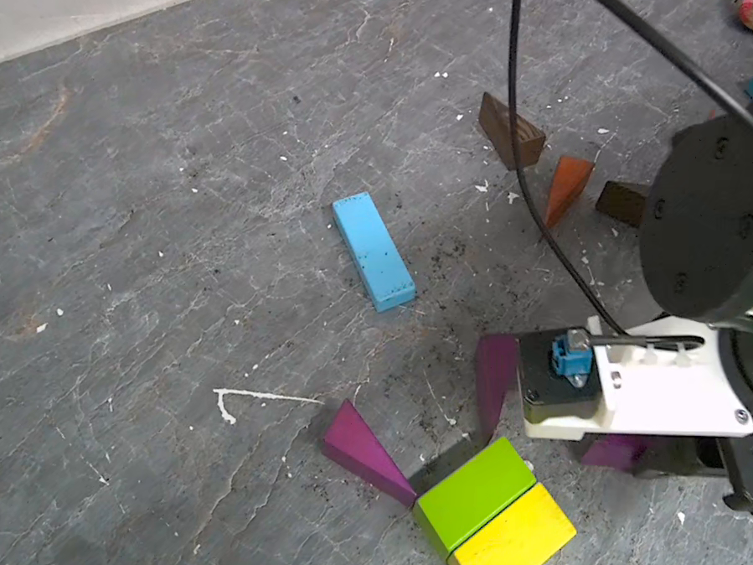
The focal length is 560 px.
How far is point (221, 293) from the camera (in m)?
0.383
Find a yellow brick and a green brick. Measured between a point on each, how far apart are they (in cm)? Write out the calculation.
Yellow brick: at (524, 536), depth ≈ 28.5 cm
Green brick: at (491, 479), depth ≈ 29.8 cm
Difference in the image plane ≈ 2.7 cm
Depth difference = 29.8 - 28.5 = 1.3 cm
Distance = √(difference in the image plane² + depth difference²) = √(2.7² + 1.3²) = 3.0 cm
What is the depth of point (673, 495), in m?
0.326
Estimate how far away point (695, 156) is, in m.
0.171
